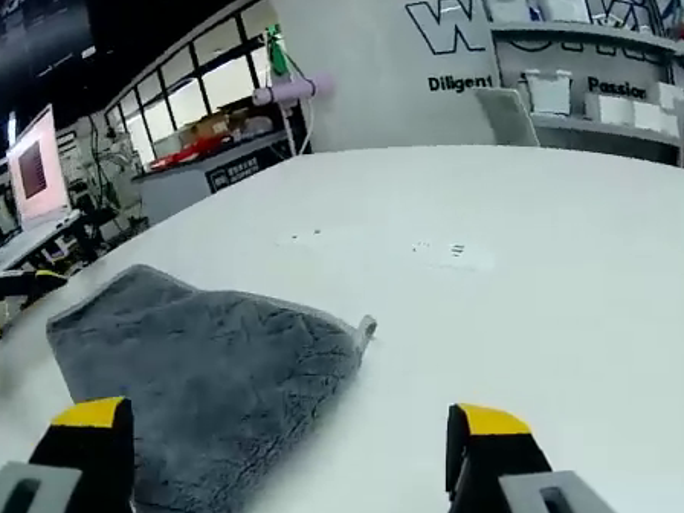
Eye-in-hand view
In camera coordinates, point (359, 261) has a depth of 370 mm.
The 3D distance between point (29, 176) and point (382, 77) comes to 2382 mm.
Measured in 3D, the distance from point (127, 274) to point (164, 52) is 4867 mm.
